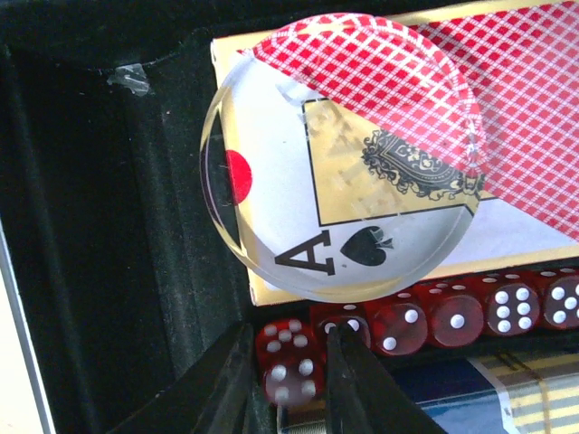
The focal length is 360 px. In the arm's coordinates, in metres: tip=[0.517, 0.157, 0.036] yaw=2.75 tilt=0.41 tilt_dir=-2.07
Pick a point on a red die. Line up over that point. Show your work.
Red die: at (288, 362)
Going straight down, the gripper lands at: (294, 335)
Error right in the image ≈ -0.001 m
Error up in the image ≈ -0.005 m
Image right, in the arm's axes = (cos(yaw), sin(yaw)) = (cos(2.75), sin(2.75)) = (-0.924, 0.382)
Image up, in the arm's axes = (-sin(yaw), cos(yaw)) = (-0.382, -0.924)
Move = error right · image right + error up · image up = -0.001 · (-0.924, 0.382) + (-0.005) · (-0.382, -0.924) = (0.003, 0.004) m
Goal = tip + move = (0.517, 0.157) + (0.003, 0.004) = (0.520, 0.161) m
Length of the move = √(0.003² + 0.004²) = 0.005 m
Lined up to begin with (within 0.02 m)? 0.005 < 0.02, so yes
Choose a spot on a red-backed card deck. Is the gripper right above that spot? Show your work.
Red-backed card deck: at (543, 108)
Going straight down, the gripper lands at: (294, 335)
Error right in the image ≈ 0.060 m
Error up in the image ≈ 0.058 m
Image right, in the arm's axes = (cos(yaw), sin(yaw)) = (cos(2.75), sin(2.75)) = (-0.924, 0.382)
Image up, in the arm's axes = (-sin(yaw), cos(yaw)) = (-0.382, -0.924)
Move = error right · image right + error up · image up = 0.060 · (-0.924, 0.382) + 0.058 · (-0.382, -0.924) = (-0.078, -0.031) m
Goal = tip + move = (0.517, 0.157) + (-0.078, -0.031) = (0.439, 0.126) m
Length of the move = √((-0.078)² + (-0.031)²) = 0.084 m
Lined up (within 0.02 m)? 0.084 ≥ 0.02, so no
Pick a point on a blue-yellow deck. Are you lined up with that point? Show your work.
Blue-yellow deck: at (507, 380)
Going straight down, the gripper lands at: (294, 335)
Error right in the image ≈ 0.057 m
Error up in the image ≈ -0.012 m
Image right, in the arm's axes = (cos(yaw), sin(yaw)) = (cos(2.75), sin(2.75)) = (-0.924, 0.382)
Image up, in the arm's axes = (-sin(yaw), cos(yaw)) = (-0.382, -0.924)
Move = error right · image right + error up · image up = 0.057 · (-0.924, 0.382) + (-0.012) · (-0.382, -0.924) = (-0.048, 0.033) m
Goal = tip + move = (0.517, 0.157) + (-0.048, 0.033) = (0.469, 0.190) m
Length of the move = √((-0.048)² + 0.033²) = 0.058 m
Lined up (within 0.02 m)? 0.058 ≥ 0.02, so no
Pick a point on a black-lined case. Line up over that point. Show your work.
Black-lined case: at (90, 226)
Going straight down, the gripper lands at: (294, 335)
Error right in the image ≈ -0.055 m
Error up in the image ≈ 0.030 m
Image right, in the arm's axes = (cos(yaw), sin(yaw)) = (cos(2.75), sin(2.75)) = (-0.924, 0.382)
Image up, in the arm's axes = (-sin(yaw), cos(yaw)) = (-0.382, -0.924)
Move = error right · image right + error up · image up = -0.055 · (-0.924, 0.382) + 0.030 · (-0.382, -0.924) = (0.039, -0.049) m
Goal = tip + move = (0.517, 0.157) + (0.039, -0.049) = (0.556, 0.108) m
Length of the move = √(0.039² + (-0.049)²) = 0.063 m
Lined up to begin with (within 0.02 m)? 0.063 ≥ 0.02, so no
